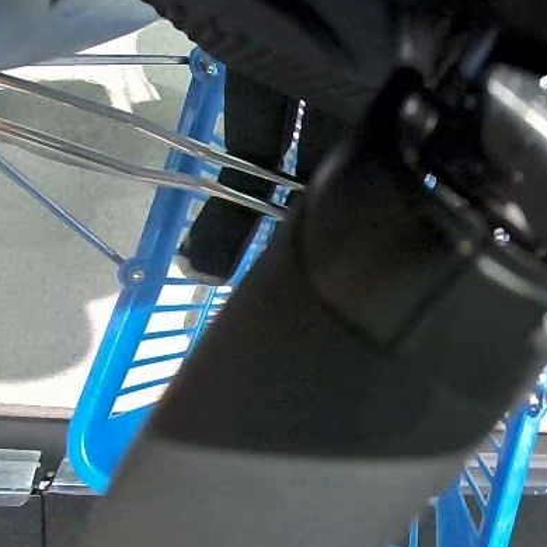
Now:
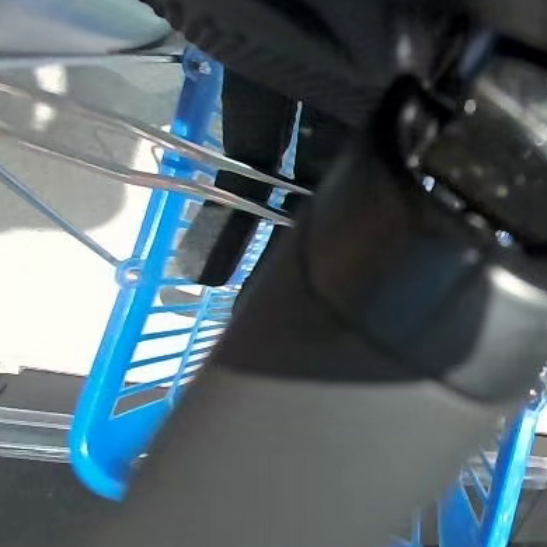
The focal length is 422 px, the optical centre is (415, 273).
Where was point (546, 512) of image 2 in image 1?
out of view
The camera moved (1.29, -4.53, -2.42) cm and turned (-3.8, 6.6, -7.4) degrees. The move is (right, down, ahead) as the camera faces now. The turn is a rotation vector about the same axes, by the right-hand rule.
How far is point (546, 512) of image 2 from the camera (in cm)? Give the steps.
Same point in image 1: out of view, so can't triangulate
Estimated depth ≈ 77.3 cm
